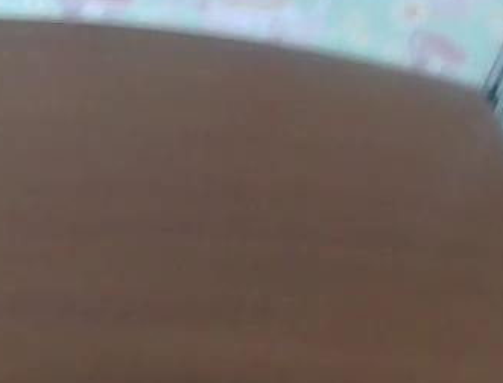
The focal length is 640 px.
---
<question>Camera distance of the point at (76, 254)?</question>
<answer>The point at (76, 254) sits about 0.316 m away.</answer>
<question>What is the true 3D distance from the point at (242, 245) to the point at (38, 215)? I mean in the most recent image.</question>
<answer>My estimate is 0.111 m.</answer>
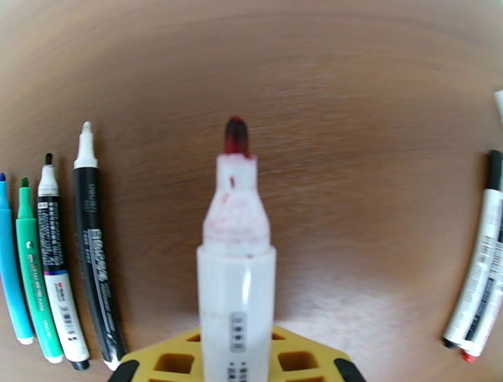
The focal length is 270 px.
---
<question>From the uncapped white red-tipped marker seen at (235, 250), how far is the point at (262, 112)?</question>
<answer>My estimate is 0.098 m.</answer>
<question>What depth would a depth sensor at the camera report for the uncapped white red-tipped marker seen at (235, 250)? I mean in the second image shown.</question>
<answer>That's 0.047 m.</answer>
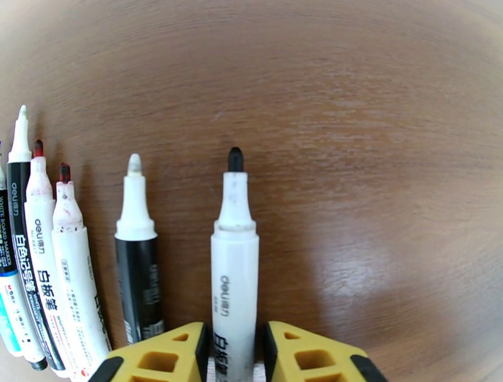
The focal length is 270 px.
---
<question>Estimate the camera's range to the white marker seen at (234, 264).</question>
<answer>0.075 m.</answer>
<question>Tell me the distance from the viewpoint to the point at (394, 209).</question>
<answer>Approximately 0.084 m.</answer>
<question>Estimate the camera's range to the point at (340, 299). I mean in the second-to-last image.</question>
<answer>Around 0.124 m.</answer>
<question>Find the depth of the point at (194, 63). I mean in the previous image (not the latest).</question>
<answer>Maybe 0.130 m.</answer>
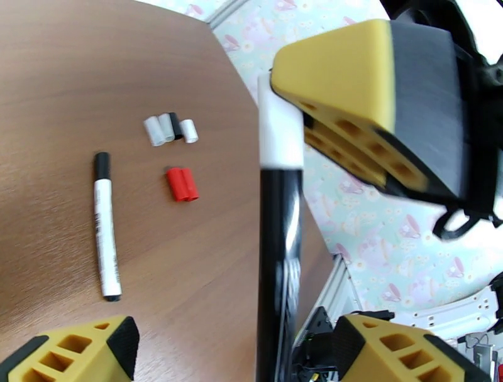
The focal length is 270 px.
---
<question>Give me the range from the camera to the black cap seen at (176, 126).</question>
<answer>Roughly 0.335 m from the viewpoint.</answer>
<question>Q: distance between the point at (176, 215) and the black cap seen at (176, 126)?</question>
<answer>I get 0.121 m.</answer>
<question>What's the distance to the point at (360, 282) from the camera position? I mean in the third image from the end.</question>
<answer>Roughly 0.124 m.</answer>
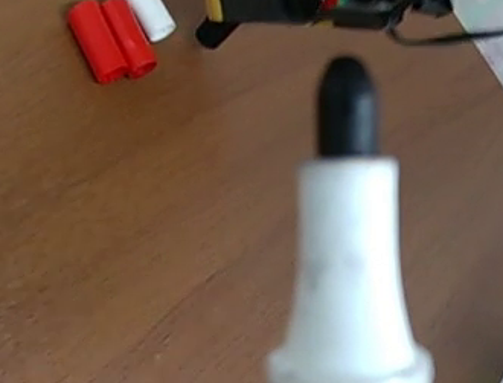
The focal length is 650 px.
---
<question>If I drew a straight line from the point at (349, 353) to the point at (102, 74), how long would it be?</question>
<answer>Roughly 0.256 m in a straight line.</answer>
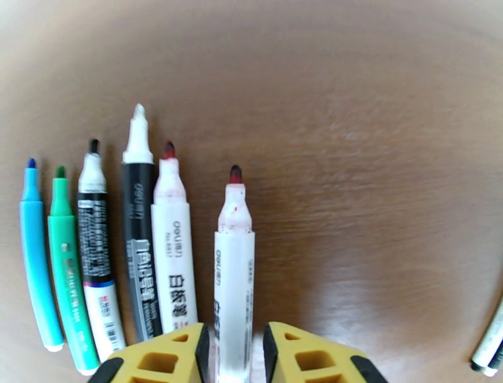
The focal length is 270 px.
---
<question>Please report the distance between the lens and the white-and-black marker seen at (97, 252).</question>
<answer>Estimated at 0.105 m.</answer>
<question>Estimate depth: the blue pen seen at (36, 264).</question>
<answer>About 0.114 m.</answer>
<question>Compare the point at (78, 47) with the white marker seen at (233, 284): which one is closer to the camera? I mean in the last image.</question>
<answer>Closer: the white marker seen at (233, 284)</answer>
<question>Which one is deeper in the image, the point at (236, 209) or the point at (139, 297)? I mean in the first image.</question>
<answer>That's the point at (236, 209).</answer>
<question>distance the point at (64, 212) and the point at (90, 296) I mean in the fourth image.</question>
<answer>Estimated: 0.077 m.</answer>
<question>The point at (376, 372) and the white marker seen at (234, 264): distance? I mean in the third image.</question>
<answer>About 0.051 m, straight-line.</answer>
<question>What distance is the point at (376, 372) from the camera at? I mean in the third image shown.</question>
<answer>I'd estimate 0.049 m.</answer>
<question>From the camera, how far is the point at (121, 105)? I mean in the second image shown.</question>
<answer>Its depth is about 0.130 m.</answer>
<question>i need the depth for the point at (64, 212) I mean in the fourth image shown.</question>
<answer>Depth: 0.198 m.</answer>
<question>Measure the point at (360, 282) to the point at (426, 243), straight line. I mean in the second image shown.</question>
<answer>About 0.050 m.</answer>
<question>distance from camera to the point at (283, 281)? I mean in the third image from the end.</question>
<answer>Estimated at 0.080 m.</answer>
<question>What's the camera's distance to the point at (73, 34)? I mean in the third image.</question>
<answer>The point at (73, 34) sits about 0.086 m away.</answer>
